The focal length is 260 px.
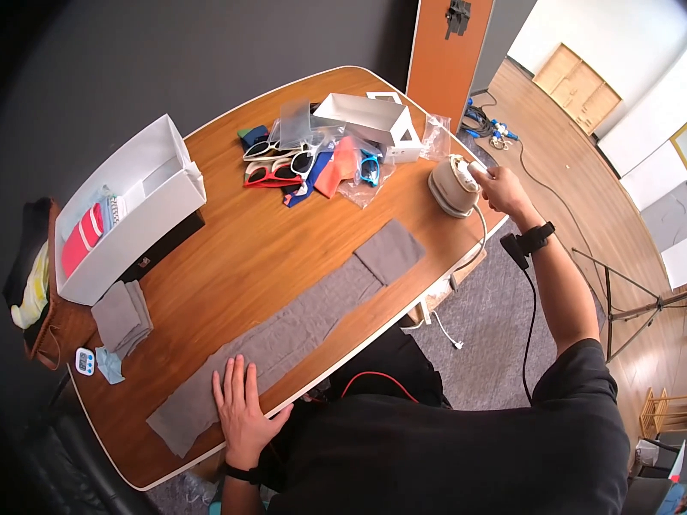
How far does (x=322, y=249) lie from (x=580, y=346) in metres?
0.485

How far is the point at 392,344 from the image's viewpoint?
604mm

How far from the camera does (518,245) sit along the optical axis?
38.5 cm

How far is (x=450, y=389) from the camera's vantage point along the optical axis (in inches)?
40.19

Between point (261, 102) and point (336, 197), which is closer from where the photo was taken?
point (336, 197)

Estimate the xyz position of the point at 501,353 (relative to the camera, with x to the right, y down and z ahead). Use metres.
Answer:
(0.789, 0.488, 1.089)

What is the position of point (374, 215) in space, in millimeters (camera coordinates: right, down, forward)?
(64, -90, 550)

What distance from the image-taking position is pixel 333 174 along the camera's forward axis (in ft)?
1.793

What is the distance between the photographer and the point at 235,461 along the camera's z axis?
0.323 metres

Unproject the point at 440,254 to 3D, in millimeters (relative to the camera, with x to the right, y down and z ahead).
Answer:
(205, -8, 533)

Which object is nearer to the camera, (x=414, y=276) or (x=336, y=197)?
(x=414, y=276)

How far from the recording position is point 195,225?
0.519 meters

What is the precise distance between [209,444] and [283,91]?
3.031ft

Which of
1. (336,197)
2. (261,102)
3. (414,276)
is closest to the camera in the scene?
(414,276)

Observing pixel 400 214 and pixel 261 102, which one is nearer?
pixel 400 214

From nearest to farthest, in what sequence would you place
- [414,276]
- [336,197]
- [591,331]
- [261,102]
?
[591,331] → [414,276] → [336,197] → [261,102]

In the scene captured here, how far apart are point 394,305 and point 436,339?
2.457 ft

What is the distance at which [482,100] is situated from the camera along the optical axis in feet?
5.490

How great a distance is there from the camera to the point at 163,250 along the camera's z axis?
48.9 centimetres

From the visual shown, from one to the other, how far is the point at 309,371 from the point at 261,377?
0.298 feet

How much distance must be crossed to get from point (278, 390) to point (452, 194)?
529mm

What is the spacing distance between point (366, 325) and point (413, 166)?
0.384 m

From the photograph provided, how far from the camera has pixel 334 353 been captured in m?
0.452
